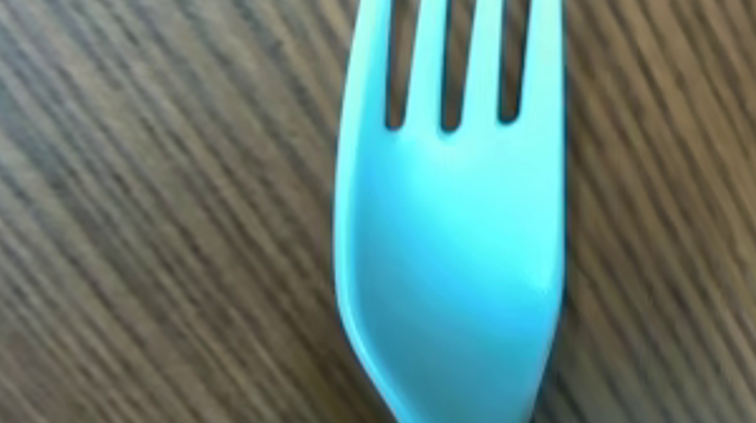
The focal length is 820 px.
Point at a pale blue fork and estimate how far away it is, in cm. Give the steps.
Pixel: (452, 195)
Endpoints: (336, 268), (563, 268)
Size in pixels = 563 - 336 = 227 px
Actual size ≈ 2.6 cm
Distance from the camera = focal length · actual size / size in pixels = 820 · 2.6 / 227 = 9.4 cm
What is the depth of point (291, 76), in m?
0.09
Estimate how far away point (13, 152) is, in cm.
8.7
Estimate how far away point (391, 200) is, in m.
0.09
